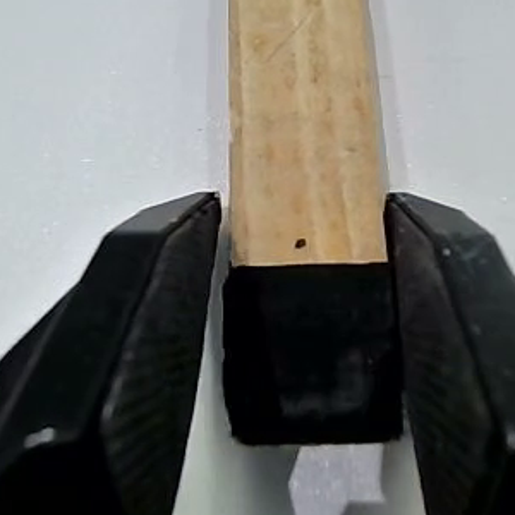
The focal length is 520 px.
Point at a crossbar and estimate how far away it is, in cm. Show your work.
Position in the image: (299, 52)
Opposite edges: (229, 106), (378, 106)
Size in the image = 378 - 229 = 149 px
Physical size ≈ 2.9 cm
Depth = focal length × physical size / size in the image = 520 × 2.9 / 149 = 10.1 cm
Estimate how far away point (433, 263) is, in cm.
7.0
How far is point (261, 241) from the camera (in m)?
0.093
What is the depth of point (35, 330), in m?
0.063
